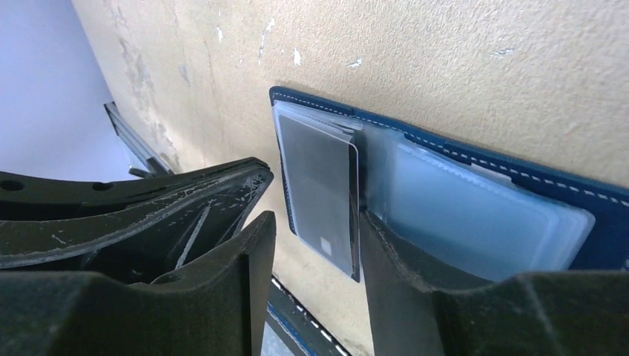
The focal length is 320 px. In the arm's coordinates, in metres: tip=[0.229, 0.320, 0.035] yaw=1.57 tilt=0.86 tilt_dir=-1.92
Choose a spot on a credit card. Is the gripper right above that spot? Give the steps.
Credit card: pixel (314, 164)
Spot straight below the gripper: (338, 203)
Gap right in the picture ≈ -0.016 m
Gap up in the picture ≈ 0.015 m
Picture right, in the arm's axes = (cos(yaw), sin(yaw)) = (cos(1.57), sin(1.57)) = (0.001, 1.000)
Picture up, in the arm's axes = (-sin(yaw), cos(yaw)) = (-1.000, 0.001)
Move = gap right × picture right + gap up × picture up = -0.016 × (0.001, 1.000) + 0.015 × (-1.000, 0.001) = (-0.015, -0.016) m
Goal = tip + move = (0.229, 0.320) + (-0.015, -0.016) = (0.214, 0.304) m
Length of the move = √((-0.015)² + (-0.016)²) = 0.022 m
Lined up (within 0.02 m)? 0.022 ≥ 0.02, so no
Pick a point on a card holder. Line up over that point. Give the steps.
Card holder: pixel (612, 231)
Spot straight below the gripper: (338, 203)
Gap right in the picture ≈ 0.090 m
Gap up in the picture ≈ 0.042 m (measured in the arm's xy plane; from this camera angle, the point appears below the landing spot)
Picture right, in the arm's axes = (cos(yaw), sin(yaw)) = (cos(1.57), sin(1.57)) = (0.001, 1.000)
Picture up, in the arm's axes = (-sin(yaw), cos(yaw)) = (-1.000, 0.001)
Move = gap right × picture right + gap up × picture up = 0.090 × (0.001, 1.000) + 0.042 × (-1.000, 0.001) = (-0.042, 0.090) m
Goal = tip + move = (0.229, 0.320) + (-0.042, 0.090) = (0.187, 0.410) m
Length of the move = √((-0.042)² + 0.090²) = 0.099 m
Already lined up (within 0.02 m)? 0.099 ≥ 0.02, so no
